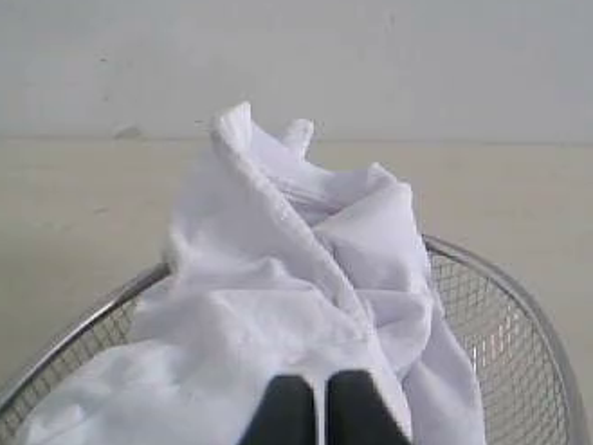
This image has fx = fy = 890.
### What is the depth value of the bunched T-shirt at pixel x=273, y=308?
roughly 0.367 m

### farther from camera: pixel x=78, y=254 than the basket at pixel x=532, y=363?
yes

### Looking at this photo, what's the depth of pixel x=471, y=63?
roughly 0.653 m

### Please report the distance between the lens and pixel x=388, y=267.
roughly 0.391 m

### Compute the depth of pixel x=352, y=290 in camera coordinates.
roughly 0.385 m

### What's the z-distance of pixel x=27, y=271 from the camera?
roughly 0.544 m

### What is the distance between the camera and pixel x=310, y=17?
roughly 0.651 m

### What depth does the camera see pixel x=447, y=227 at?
roughly 0.571 m

